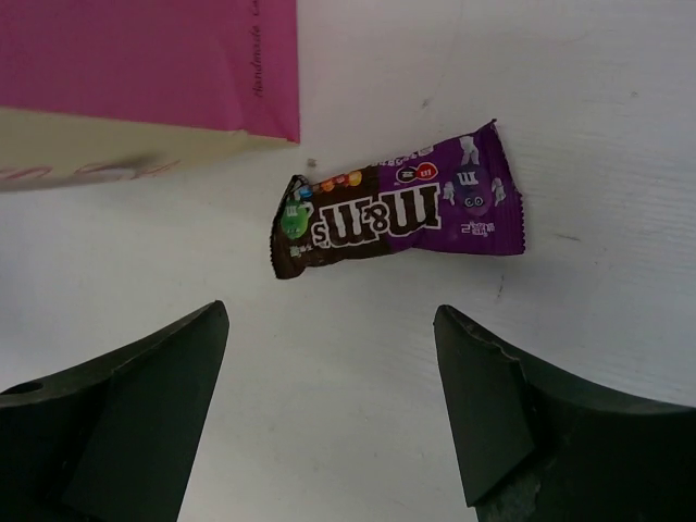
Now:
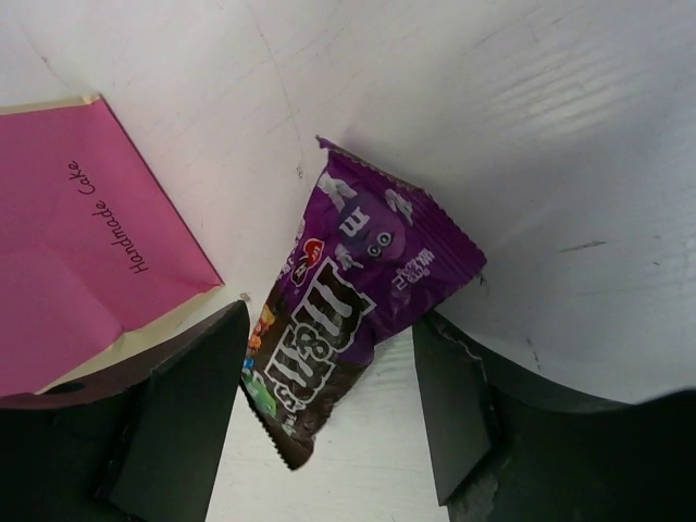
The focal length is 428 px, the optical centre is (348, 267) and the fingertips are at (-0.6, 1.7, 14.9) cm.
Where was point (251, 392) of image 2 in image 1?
[289, 211]
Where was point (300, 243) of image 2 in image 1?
[418, 158]
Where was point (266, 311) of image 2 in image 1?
[357, 176]
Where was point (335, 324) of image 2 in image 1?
[406, 219]
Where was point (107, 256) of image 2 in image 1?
[244, 68]
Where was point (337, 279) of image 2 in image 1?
[433, 198]
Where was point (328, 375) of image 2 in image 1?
[368, 242]
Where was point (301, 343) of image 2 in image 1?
[371, 212]
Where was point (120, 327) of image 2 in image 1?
[242, 124]
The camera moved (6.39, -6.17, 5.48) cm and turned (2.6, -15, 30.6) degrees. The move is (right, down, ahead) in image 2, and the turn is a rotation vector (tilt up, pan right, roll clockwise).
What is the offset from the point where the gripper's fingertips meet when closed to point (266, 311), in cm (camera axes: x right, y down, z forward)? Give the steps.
Match in image 1: (357, 176)
Lens distortion: small
Without the rotation = (357, 176) rotated by (-2.6, 15, -30.6) degrees = (422, 172)
Parallax in x = 422 − 266 = 156 px
Pixels from centre = 422 − 348 = 74 px
Depth = (focal length × move right − pixels from centre × move ahead) / parallax = (428 × 6.39 − 74 × 5.48) / 156 = (2734.92 − 405.52) / 156 = 2329.4 / 156 = 14.9 cm
Right of the camera = (x − centre x) × depth / focal length = (266 − 348) × 14.9 / 428 = -2.9 cm
Down from the camera = (y − centre y) × depth / focal length = (311 − 267) × 14.9 / 428 = 1.5 cm
From the fingertips = (right, down, depth) − fingertips = (-2.9, 1.5, 14.9) − (-0.6, 1.7, 14.9) = (-2.3, -0.2, 0.0) cm
Would closing now pinch that exact spot? maybe
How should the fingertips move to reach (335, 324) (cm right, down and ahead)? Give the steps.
Match in image 1: (406, 219)
Lens distortion: small
Without the rotation = (406, 219) rotated by (-2.6, 15, -30.6) degrees = (490, 181)
Parallax in x = 490 − 335 = 155 px
Pixels from centre = 490 − 348 = 142 px
Depth = (focal length × move right − pixels from centre × move ahead) / parallax = (428 × 6.39 − 142 × 5.48) / 155 = (2734.92 − 778.16) / 155 = 1956.76 / 155 = 12.6 cm
Right of the camera = (x − centre x) × depth / focal length = (335 − 348) × 12.6 / 428 = -0.4 cm
Down from the camera = (y − centre y) × depth / focal length = (324 − 267) × 12.6 / 428 = 1.7 cm
From the fingertips = (right, down, depth) − fingertips = (-0.4, 1.7, 12.6) − (-0.6, 1.7, 14.9) = (0.2, 0.0, -2.3) cm
Would closing now pinch that exact spot? maybe
